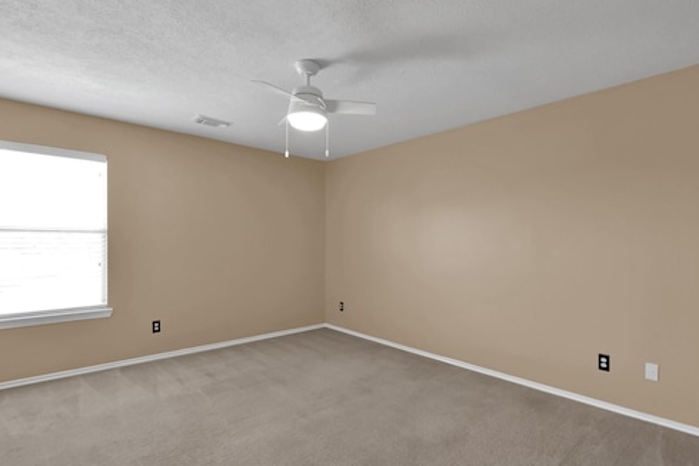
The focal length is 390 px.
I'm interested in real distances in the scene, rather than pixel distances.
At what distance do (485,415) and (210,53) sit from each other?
326 cm

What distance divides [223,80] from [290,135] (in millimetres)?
1546

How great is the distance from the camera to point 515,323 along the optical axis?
3.62 metres

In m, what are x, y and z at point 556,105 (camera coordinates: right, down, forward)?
(1.84, -1.13, 3.39)

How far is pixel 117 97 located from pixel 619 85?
13.6 feet

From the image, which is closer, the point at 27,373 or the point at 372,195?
the point at 27,373

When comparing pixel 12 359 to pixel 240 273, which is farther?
pixel 240 273

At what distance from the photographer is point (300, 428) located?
9.02ft

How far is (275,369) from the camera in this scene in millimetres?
3999

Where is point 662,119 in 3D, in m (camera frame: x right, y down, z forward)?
(2.31, -0.83, 2.78)

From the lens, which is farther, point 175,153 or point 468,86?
point 175,153

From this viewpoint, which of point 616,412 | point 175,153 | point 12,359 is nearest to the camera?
point 616,412

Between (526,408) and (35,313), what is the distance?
4.40 m

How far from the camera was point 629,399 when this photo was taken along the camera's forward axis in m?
2.87

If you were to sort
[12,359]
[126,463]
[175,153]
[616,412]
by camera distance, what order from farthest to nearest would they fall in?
[175,153] → [12,359] → [616,412] → [126,463]

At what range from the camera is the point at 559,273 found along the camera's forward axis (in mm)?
3325

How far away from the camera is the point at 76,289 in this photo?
389cm

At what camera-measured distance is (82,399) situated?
3.28 meters

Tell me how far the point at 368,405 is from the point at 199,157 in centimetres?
341

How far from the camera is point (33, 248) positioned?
369 centimetres

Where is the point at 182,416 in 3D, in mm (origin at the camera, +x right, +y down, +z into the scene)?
(-1262, 1398, 2950)

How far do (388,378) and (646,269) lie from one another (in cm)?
236

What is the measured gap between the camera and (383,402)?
316cm
